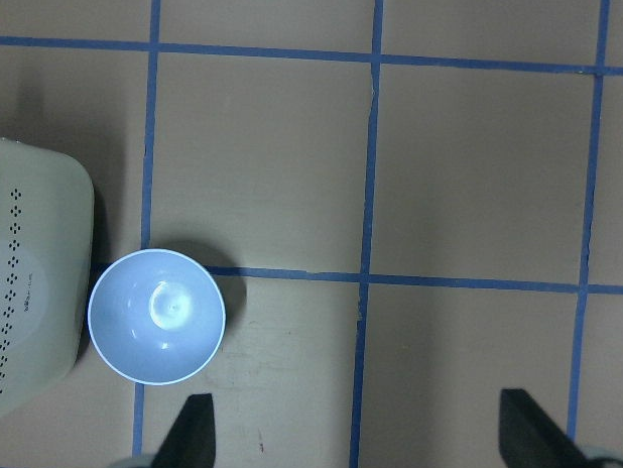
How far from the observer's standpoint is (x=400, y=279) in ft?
1.713

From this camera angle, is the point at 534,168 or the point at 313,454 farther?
the point at 313,454

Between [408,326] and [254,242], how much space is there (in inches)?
7.72

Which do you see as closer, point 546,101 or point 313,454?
point 546,101

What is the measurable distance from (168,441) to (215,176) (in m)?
0.419

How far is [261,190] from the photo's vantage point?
51.7 centimetres

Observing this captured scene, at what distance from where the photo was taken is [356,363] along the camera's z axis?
20.99 inches

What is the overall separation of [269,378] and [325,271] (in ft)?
0.453

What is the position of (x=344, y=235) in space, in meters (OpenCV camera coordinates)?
(0.036, 0.002, 0.519)

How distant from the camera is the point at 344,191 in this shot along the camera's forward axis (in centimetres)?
51.4

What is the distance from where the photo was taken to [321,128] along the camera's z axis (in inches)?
20.01

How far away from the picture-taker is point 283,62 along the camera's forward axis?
1.646 feet

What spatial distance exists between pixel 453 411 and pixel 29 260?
46.0cm

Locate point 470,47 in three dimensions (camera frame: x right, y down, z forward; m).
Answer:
(0.168, -0.198, 0.495)

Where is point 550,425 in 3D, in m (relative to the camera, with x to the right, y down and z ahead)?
(0.061, 0.048, 0.118)

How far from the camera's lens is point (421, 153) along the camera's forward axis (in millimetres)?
508

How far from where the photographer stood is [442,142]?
1.662 ft

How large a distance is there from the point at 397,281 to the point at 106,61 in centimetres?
39.4

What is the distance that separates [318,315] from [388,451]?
0.180m

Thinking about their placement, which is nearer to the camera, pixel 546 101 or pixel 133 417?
pixel 546 101

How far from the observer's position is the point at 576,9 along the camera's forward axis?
487 mm
